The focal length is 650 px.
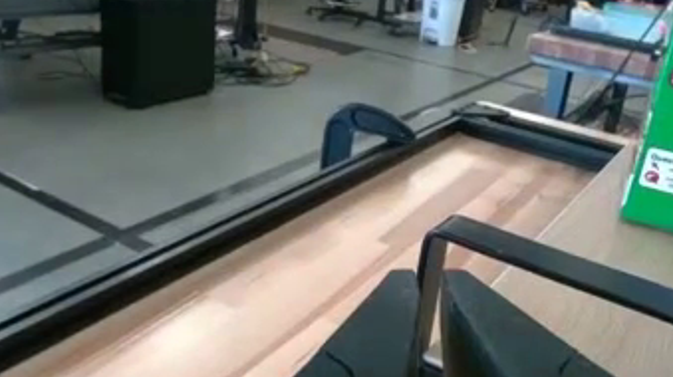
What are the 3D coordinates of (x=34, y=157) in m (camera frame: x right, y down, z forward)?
(-1.253, -0.128, 2.759)

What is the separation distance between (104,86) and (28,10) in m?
0.510

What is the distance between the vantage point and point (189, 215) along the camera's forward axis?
2422 millimetres

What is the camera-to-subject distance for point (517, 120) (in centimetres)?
81.8

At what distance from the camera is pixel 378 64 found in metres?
5.012

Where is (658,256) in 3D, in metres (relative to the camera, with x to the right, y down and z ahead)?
(0.106, 0.023, 0.205)

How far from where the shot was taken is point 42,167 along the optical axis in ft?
8.805

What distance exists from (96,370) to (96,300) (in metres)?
0.051

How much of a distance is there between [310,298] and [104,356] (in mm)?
132

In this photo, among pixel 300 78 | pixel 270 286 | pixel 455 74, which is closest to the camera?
pixel 270 286

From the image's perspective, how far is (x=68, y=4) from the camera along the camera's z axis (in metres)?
3.433

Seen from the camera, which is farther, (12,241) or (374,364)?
(12,241)

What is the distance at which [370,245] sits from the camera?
1.674 feet

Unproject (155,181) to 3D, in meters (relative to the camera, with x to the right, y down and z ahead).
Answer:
(-0.729, -0.028, 2.669)

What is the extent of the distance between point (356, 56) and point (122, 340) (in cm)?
486.6

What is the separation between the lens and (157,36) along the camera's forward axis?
3.480m

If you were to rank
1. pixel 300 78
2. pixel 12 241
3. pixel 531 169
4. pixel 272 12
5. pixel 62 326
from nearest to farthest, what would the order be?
pixel 62 326 < pixel 531 169 < pixel 12 241 < pixel 300 78 < pixel 272 12

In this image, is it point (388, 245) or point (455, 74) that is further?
point (455, 74)

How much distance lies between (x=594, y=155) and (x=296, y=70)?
12.662 feet

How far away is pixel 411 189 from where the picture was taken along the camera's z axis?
625 mm

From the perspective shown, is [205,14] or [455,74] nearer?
[205,14]

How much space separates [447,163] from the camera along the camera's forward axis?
2.305 feet

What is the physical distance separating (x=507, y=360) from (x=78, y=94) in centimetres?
383.1
